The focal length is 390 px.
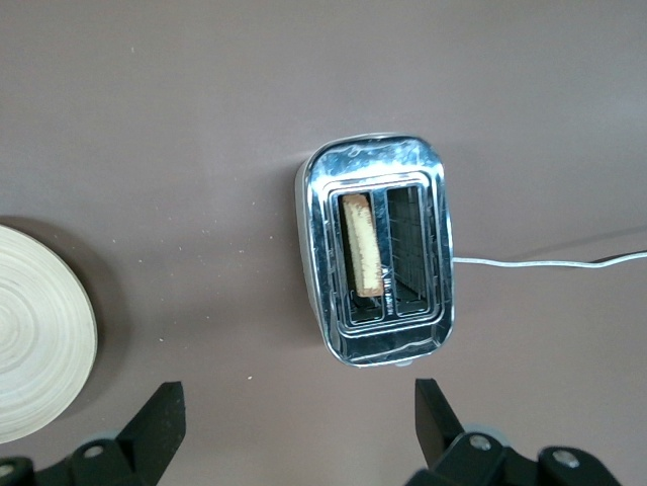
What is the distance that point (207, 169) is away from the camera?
546mm

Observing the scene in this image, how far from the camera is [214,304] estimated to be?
0.573 m

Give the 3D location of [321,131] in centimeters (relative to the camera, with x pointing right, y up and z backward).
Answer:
(-0.6, 16.2, -56.0)

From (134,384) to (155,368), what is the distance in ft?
0.128

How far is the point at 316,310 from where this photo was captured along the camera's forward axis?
16.70 inches

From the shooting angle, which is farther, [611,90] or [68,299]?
[611,90]

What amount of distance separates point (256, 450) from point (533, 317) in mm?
498

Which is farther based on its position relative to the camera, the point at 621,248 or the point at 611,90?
the point at 621,248

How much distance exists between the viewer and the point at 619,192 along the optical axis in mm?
637

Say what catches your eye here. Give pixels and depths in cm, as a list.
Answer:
- toaster (380, 339): 42.3 cm

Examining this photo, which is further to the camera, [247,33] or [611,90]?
[611,90]

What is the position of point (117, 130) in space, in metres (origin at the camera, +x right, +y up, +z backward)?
(-0.281, 0.154, -0.524)

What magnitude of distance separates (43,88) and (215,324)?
388 mm

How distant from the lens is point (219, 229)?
0.559 m

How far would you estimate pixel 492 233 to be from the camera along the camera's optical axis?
24.29 inches

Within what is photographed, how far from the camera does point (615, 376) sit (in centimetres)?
68.4

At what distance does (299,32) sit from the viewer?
1.765ft

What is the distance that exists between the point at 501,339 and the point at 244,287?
1.404 feet
